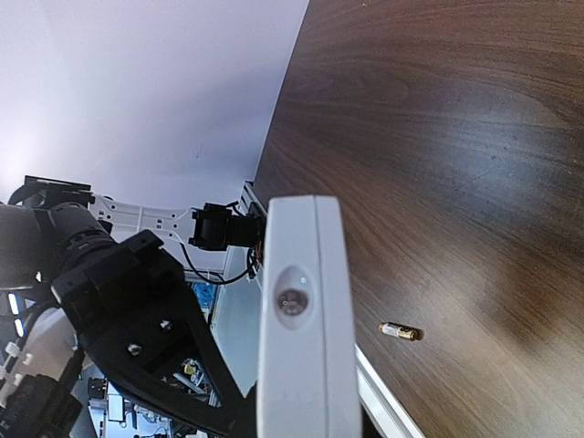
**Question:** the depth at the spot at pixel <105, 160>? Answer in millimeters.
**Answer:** about 648 millimeters

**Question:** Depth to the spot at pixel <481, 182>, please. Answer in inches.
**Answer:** about 8.3 inches

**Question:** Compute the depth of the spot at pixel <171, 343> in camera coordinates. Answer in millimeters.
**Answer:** about 143 millimeters

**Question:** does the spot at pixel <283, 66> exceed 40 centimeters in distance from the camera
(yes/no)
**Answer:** yes

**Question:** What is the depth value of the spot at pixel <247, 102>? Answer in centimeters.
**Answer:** about 70.3 centimeters

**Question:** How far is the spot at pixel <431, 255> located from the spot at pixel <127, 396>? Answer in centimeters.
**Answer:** about 24.9 centimeters

